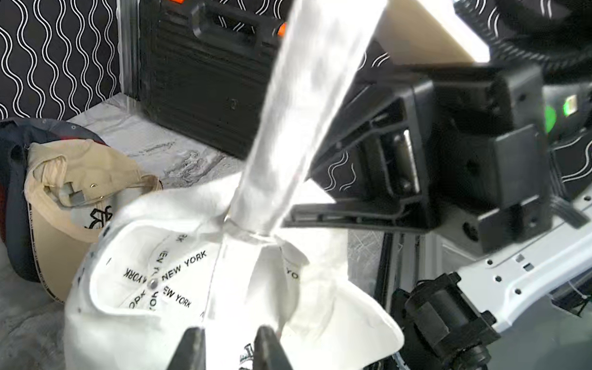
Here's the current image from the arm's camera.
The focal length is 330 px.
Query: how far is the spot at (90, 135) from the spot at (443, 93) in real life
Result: around 60.7 cm
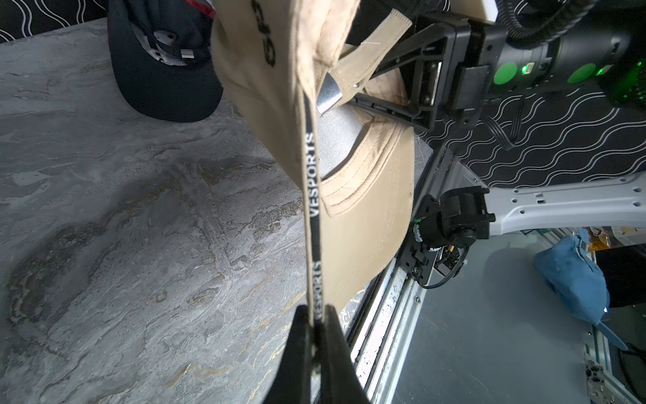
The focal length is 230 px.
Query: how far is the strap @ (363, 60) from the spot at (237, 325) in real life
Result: around 34.2 cm
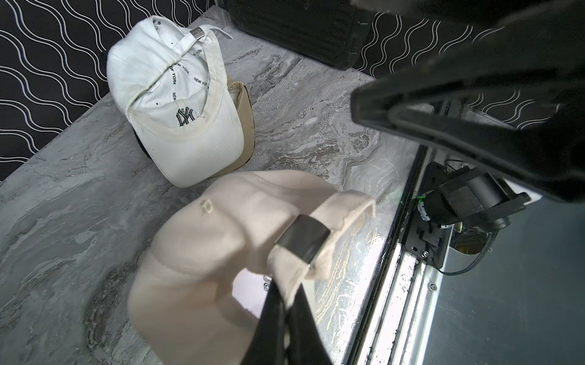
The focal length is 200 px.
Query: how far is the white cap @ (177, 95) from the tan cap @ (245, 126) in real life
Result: around 12.3 cm
